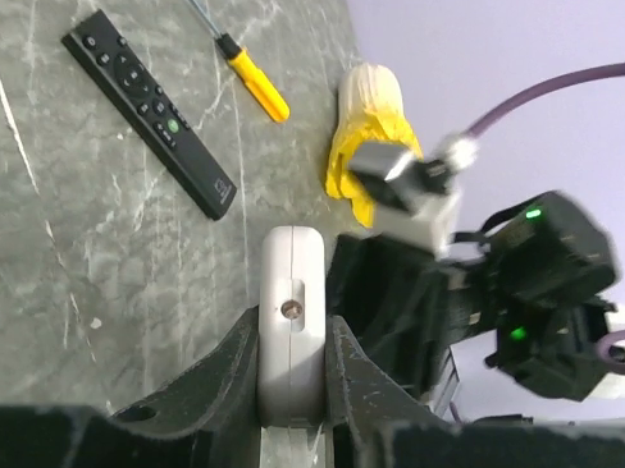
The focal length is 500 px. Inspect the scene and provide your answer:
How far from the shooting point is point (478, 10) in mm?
741

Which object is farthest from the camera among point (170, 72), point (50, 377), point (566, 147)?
point (566, 147)

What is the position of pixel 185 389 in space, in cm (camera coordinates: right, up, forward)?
(-2.2, -2.7, 8.7)

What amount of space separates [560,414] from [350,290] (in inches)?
25.92

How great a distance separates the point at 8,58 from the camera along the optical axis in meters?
0.269

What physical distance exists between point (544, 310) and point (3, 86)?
35.4cm

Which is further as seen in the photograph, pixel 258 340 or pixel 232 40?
pixel 232 40

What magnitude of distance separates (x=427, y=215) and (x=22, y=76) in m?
0.234

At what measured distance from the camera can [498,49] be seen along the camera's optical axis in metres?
0.737

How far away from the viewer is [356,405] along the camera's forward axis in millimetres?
79

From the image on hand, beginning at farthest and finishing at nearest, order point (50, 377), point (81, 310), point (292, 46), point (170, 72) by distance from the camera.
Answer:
1. point (292, 46)
2. point (170, 72)
3. point (81, 310)
4. point (50, 377)

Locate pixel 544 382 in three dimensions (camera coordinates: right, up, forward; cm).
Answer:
(16.7, -10.7, 35.0)

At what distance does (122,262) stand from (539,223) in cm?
25.6

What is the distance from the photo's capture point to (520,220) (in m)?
0.322

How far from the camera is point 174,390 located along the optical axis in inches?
3.39

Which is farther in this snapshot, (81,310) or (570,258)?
(570,258)

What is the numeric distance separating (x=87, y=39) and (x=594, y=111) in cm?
65.8

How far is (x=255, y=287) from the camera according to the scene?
1.349 ft

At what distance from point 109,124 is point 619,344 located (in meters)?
0.384

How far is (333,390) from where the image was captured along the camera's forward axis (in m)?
0.089

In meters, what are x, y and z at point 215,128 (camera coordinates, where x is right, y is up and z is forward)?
(-0.078, 0.085, 0.414)

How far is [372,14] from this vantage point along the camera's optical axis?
808 millimetres
